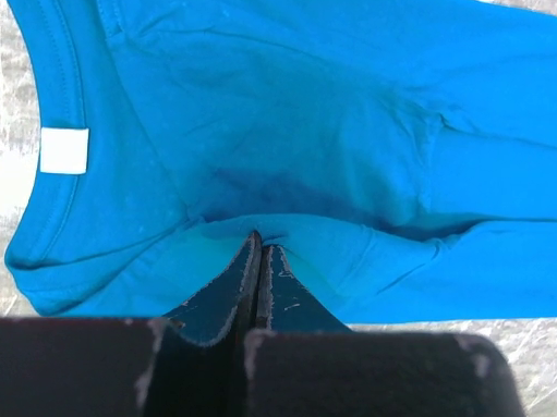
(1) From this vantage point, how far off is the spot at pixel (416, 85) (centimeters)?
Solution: Maybe 28cm.
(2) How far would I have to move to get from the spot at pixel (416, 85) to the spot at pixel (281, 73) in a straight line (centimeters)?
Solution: The distance is about 9cm.
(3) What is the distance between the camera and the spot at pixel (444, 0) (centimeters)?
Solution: I'd estimate 27cm.
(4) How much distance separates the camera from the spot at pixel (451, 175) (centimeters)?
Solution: 32cm, roughly.
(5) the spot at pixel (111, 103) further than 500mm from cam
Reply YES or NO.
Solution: NO.
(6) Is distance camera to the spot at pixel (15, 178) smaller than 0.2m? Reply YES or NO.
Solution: NO.
